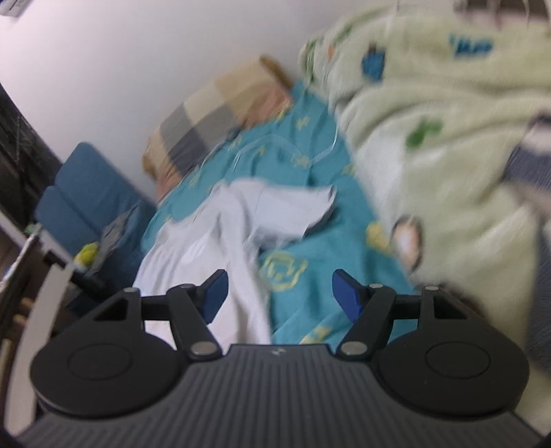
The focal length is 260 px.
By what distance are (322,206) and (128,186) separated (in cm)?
133.0

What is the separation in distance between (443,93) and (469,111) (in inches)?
1.76

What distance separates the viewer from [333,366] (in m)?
0.050

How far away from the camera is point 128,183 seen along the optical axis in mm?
1336

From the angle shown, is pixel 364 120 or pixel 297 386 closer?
pixel 297 386

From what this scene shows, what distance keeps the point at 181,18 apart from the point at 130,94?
48.4 cm

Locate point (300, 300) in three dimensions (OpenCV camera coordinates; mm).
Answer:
(27, 117, 331)

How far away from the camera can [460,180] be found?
163mm

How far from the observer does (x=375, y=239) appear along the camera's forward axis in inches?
13.58

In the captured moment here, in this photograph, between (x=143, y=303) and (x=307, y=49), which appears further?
(x=307, y=49)

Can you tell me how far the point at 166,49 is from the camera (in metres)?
1.020

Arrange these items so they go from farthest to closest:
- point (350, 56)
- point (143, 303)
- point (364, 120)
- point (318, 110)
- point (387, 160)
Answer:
point (318, 110) → point (350, 56) → point (364, 120) → point (387, 160) → point (143, 303)

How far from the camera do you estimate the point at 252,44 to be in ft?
3.649

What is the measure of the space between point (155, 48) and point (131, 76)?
0.198 m

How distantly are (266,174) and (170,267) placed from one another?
1.120ft

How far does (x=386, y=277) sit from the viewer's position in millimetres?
291

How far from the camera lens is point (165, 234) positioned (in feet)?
2.342

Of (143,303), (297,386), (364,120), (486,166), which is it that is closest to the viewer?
(297,386)

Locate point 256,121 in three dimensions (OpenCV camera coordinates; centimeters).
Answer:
(-9.2, -36.4, 95.8)

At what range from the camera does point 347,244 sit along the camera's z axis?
0.349m

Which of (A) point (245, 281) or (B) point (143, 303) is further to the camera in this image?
(A) point (245, 281)

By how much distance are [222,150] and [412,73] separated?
0.805 m

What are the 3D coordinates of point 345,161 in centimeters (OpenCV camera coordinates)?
(13.3, -10.7, 50.2)
